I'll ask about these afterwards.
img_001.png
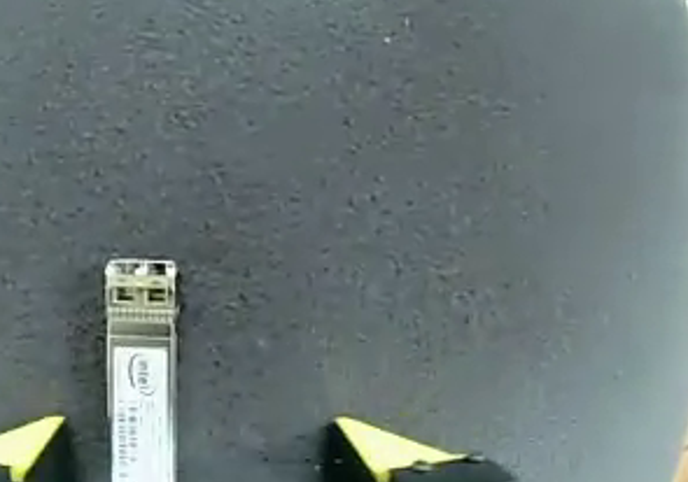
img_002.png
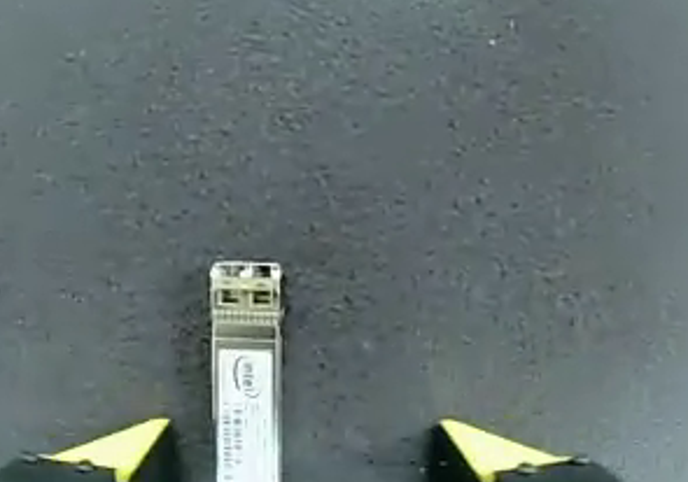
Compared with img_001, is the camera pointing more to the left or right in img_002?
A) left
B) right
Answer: A
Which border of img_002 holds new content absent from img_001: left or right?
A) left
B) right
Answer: A
